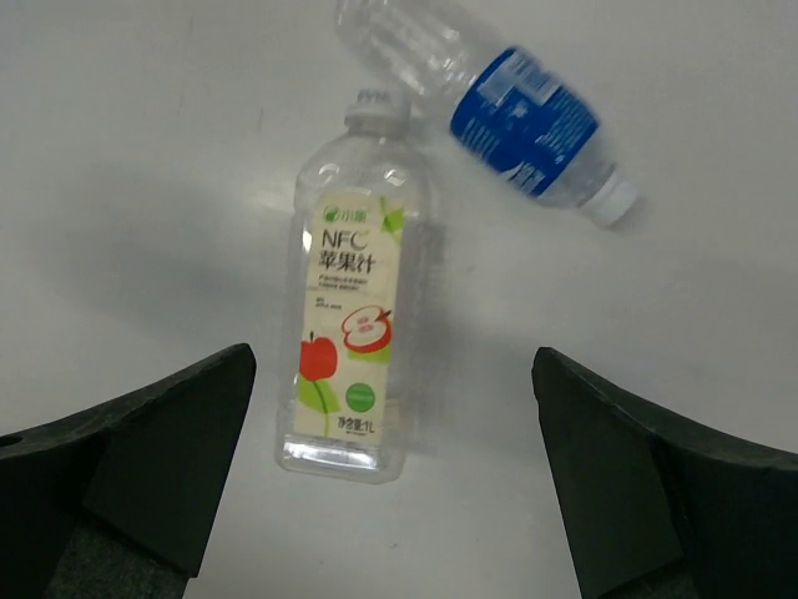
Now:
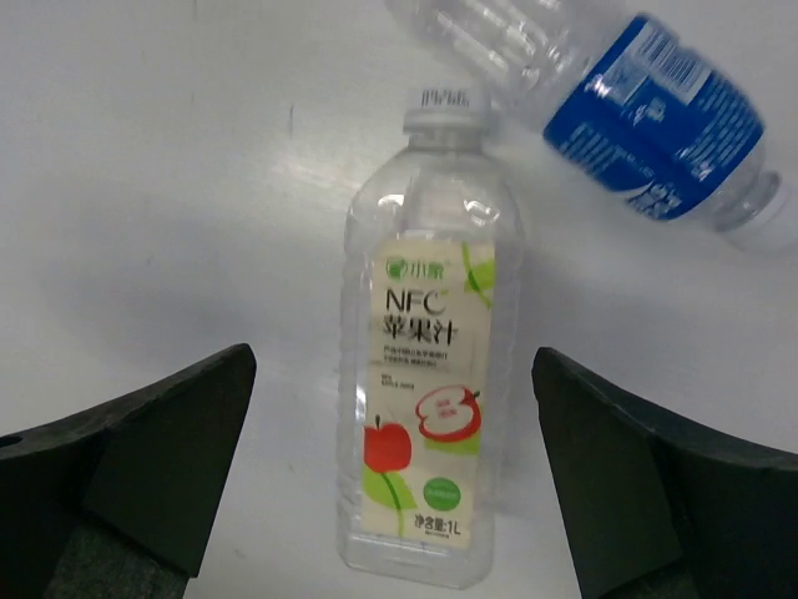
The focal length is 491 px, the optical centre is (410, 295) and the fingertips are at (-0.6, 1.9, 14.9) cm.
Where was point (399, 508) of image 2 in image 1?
[326, 411]
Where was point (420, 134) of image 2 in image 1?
[356, 124]
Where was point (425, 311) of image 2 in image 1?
[352, 247]
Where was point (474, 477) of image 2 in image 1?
[385, 382]
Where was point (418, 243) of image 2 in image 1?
[348, 196]
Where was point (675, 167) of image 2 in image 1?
[537, 150]
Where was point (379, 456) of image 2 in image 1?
[312, 365]
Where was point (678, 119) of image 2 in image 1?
[536, 115]
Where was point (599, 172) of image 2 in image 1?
[487, 157]
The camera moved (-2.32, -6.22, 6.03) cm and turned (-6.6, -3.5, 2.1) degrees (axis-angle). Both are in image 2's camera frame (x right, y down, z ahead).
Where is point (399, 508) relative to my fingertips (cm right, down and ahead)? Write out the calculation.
In image 1: (326, 411)
Lens distortion: small
With the camera's turn undone = (326, 411) rotated by (6.6, 3.5, -2.1) degrees = (361, 354)
Disparity in y = 354 - 508 = -154 px
Pixels from centre = 354 - 295 = 59 px
Depth = (focal length * move down - pixels from centre * move ahead) / disparity = (491 * (-6.22) - 59 * 6.03) / (-154) = (-3054.02 - 355.77) / (-154) = -3409.79 / (-154) = 22.1 cm
Right of the camera = (x - centre x) * depth / focal length = (399 - 410) * 22.1 / 491 = -0.5 cm
Down from the camera = (y - centre y) * depth / focal length = (508 - 295) * 22.1 / 491 = 9.6 cm
From the fingertips = (right, down, depth) - fingertips = (-0.5, 9.6, 22.1) - (-0.6, 1.9, 14.9) = (0.1, 7.7, 7.2) cm
Between the fingers? no
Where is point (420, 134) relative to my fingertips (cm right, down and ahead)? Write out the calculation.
In image 1: (356, 124)
Lens distortion: small
With the camera's turn undone = (356, 124) rotated by (6.6, 3.5, -2.1) degrees = (377, 60)
Disparity in y = 60 - 134 = -74 px
Pixels from centre = 60 - 295 = -235 px
Depth = (focal length * move down - pixels from centre * move ahead) / disparity = (491 * (-6.22) - (-235) * 6.03) / (-74) = (-3054.02 - (-1417.05)) / (-74) = -1636.97 / (-74) = 22.1 cm
Right of the camera = (x - centre x) * depth / focal length = (420 - 410) * 22.1 / 491 = 0.5 cm
Down from the camera = (y - centre y) * depth / focal length = (134 - 295) * 22.1 / 491 = -7.2 cm
From the fingertips = (right, down, depth) - fingertips = (0.5, -7.2, 22.1) - (-0.6, 1.9, 14.9) = (1.1, -9.1, 7.2) cm
Between the fingers? no
